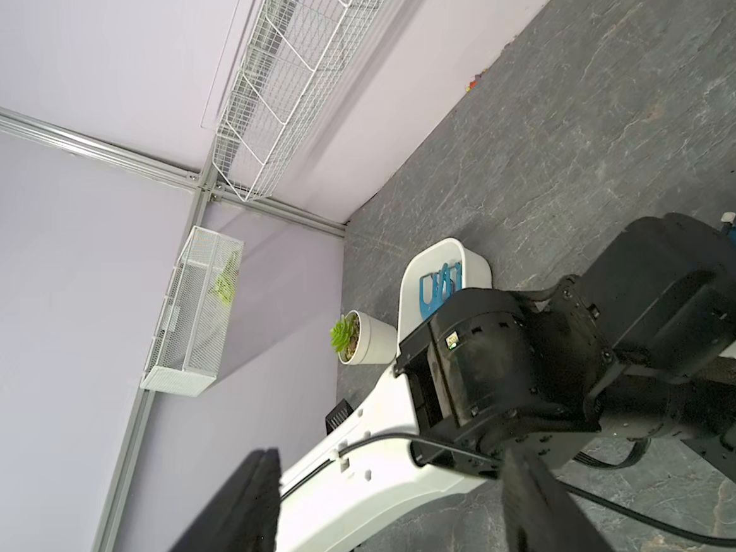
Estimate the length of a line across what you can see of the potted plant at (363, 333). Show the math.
Actual size ≈ 8.3 cm
Edge pixels: (363, 313), (363, 363)
Apparent size = 363 - 313 = 50 px
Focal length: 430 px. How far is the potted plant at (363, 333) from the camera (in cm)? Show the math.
Distance = focal length * actual size / apparent size = 430 * 8.3 / 50 = 71.4 cm
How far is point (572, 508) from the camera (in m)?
0.074
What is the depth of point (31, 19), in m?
0.679
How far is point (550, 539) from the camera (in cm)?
7.0
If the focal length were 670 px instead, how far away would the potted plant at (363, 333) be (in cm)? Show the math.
Distance = focal length * actual size / apparent size = 670 * 8.3 / 50 = 111.2 cm
